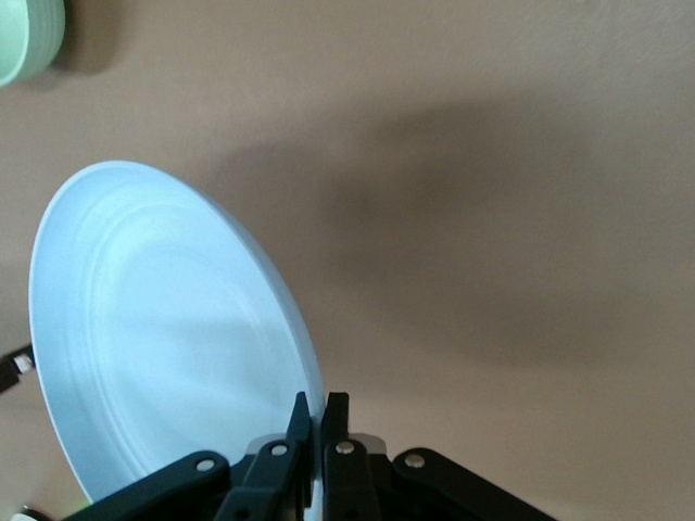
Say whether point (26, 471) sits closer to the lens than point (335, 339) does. Nope.
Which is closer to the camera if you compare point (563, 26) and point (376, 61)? point (563, 26)
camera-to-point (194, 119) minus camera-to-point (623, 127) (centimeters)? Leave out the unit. 9.4
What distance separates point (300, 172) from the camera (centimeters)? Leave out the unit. 33.2
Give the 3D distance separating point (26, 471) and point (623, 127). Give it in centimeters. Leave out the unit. 88.6
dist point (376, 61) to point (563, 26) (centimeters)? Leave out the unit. 11.3
